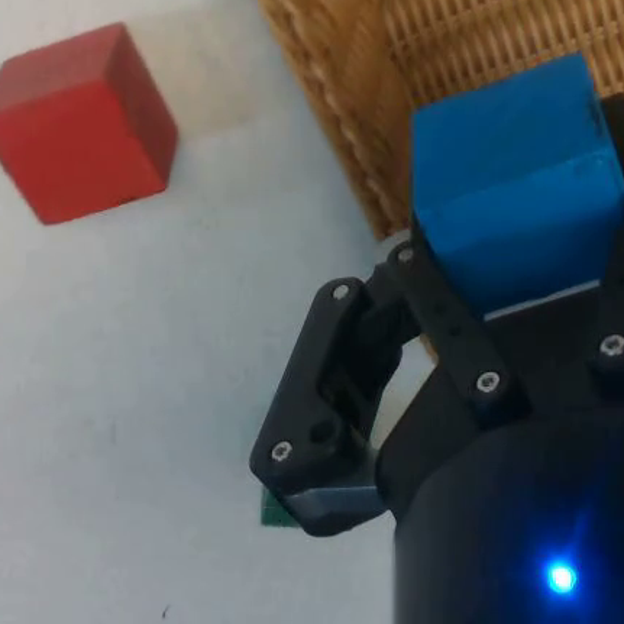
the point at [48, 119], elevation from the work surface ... 5 centimeters
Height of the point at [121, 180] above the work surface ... 5 centimeters
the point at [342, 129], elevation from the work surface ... 7 centimeters
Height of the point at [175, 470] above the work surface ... 0 centimeters
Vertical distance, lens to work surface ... 34 centimeters
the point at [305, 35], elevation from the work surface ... 7 centimeters
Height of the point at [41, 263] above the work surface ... 0 centimeters
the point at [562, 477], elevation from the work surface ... 27 centimeters
